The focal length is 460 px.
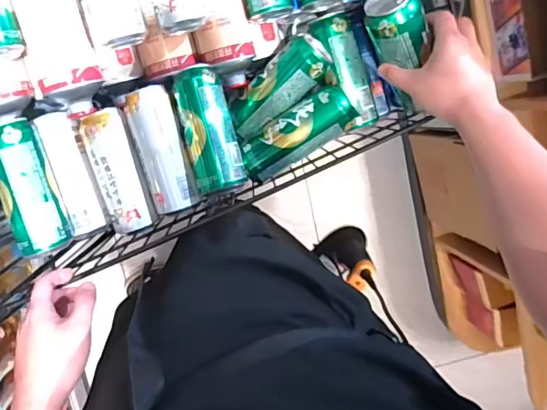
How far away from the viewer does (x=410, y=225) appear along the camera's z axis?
5.035ft

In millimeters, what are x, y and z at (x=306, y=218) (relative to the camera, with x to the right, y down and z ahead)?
(96, 33, 1481)

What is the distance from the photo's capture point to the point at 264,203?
1433 millimetres

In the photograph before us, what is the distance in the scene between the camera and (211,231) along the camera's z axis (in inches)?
23.97

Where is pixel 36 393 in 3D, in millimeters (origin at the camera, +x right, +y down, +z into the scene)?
(-222, 173, 426)

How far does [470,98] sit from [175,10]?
0.345m

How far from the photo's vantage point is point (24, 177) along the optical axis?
0.515 metres

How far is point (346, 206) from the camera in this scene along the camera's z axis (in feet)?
4.905

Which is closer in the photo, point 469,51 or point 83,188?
point 469,51

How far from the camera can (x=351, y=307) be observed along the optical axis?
0.454 metres

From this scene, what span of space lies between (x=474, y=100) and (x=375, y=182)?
1020 millimetres

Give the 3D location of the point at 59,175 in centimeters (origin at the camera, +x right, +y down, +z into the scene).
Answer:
(-28.1, -3.9, 57.1)

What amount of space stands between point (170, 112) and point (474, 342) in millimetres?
1304

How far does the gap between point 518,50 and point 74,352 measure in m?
0.924

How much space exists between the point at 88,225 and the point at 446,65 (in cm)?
47.9

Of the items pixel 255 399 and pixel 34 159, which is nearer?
pixel 255 399

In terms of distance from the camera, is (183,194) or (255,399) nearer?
(255,399)

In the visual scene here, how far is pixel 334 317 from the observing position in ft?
1.422

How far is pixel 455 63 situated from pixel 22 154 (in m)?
0.502

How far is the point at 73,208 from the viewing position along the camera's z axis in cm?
58.2

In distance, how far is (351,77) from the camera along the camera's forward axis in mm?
631

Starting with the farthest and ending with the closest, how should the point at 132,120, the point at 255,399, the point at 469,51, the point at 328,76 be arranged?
1. the point at 328,76
2. the point at 132,120
3. the point at 469,51
4. the point at 255,399

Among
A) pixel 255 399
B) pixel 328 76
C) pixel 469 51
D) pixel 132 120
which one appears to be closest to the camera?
pixel 255 399
